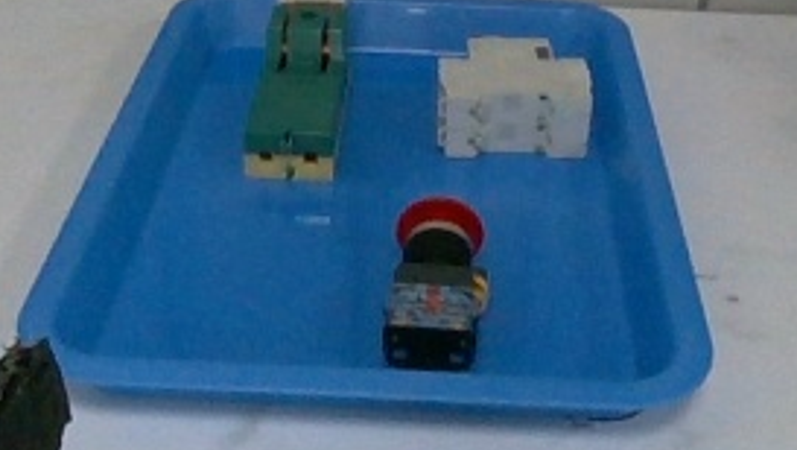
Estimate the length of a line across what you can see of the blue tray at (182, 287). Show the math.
True size ≈ 26.0 cm
Edge pixels: (87, 183), (676, 213)
Apparent size = √((676 - 87)² + (213 - 183)²) = 590 px
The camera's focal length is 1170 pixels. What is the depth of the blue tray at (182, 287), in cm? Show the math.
Depth = focal length · true size / apparent size = 1170 · 26.0 / 590 = 51.6 cm
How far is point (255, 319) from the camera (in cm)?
49.2
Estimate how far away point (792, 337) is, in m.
0.495
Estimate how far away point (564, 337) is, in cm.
48.8
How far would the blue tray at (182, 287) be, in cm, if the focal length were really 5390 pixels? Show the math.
Depth = focal length · true size / apparent size = 5390 · 26.0 / 590 = 237.5 cm
